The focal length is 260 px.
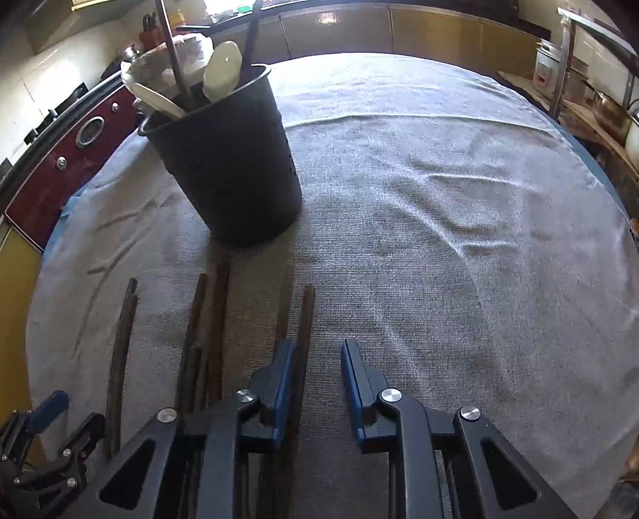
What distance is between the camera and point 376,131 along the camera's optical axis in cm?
23.4

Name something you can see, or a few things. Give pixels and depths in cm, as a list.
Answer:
- round table (461, 234): 15.5 cm
- black perforated utensil holder (228, 170): 12.5 cm

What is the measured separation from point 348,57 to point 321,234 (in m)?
0.497

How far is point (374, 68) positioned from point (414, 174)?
1.085 feet

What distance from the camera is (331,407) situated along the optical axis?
0.371 feet

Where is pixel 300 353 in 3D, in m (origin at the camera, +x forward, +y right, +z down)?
(0.131, -0.010, 0.050)

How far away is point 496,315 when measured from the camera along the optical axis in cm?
12.2

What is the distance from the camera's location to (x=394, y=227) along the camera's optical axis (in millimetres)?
166

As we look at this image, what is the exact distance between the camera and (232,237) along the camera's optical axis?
0.552ft

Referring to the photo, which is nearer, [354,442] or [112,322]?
[354,442]

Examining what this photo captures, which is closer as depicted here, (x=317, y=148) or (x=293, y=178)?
(x=293, y=178)

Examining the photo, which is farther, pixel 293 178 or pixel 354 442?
pixel 293 178

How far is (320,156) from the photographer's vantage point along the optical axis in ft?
0.726

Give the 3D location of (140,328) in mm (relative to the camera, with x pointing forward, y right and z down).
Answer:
(156, -134, 49)

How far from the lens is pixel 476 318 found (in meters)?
0.123

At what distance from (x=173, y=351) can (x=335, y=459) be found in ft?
0.388

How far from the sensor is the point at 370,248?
0.524ft

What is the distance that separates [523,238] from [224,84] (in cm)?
22.7
